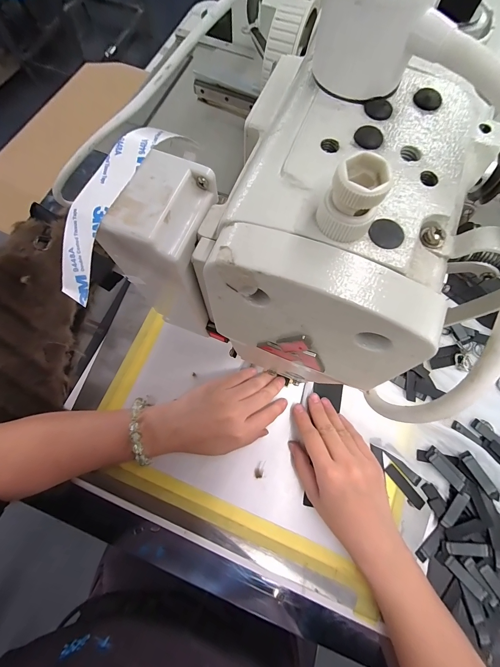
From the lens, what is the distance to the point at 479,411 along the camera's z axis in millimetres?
338

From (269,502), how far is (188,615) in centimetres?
16.5

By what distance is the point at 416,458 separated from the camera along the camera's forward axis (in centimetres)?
31.6

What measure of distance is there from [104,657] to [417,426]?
347 millimetres

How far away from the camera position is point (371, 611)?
11.03 inches

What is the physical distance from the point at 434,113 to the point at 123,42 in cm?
255.8

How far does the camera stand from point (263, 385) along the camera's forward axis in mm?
309

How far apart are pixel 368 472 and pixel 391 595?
0.10 meters

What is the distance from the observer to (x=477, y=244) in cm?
9.8

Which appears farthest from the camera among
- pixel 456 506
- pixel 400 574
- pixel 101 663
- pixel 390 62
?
pixel 456 506

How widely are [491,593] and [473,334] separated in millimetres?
277

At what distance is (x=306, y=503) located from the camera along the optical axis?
11.91 inches

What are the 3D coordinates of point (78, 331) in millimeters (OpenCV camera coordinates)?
(-225, -3, 365)

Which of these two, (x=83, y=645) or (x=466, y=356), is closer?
(x=83, y=645)

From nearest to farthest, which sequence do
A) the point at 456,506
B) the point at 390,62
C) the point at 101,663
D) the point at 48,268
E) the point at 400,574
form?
the point at 390,62
the point at 101,663
the point at 400,574
the point at 456,506
the point at 48,268

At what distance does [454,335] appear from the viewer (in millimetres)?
361

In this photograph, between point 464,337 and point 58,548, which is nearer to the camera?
point 464,337

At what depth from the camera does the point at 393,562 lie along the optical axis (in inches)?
9.59

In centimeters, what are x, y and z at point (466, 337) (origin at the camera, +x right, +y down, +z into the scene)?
(27.8, 0.5, 35.6)

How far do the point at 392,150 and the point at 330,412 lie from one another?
0.868ft

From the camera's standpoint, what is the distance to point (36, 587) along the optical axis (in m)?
1.01

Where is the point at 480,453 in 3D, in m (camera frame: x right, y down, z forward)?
(0.256, 0.134, 0.308)

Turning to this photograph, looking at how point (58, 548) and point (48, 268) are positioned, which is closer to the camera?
point (48, 268)
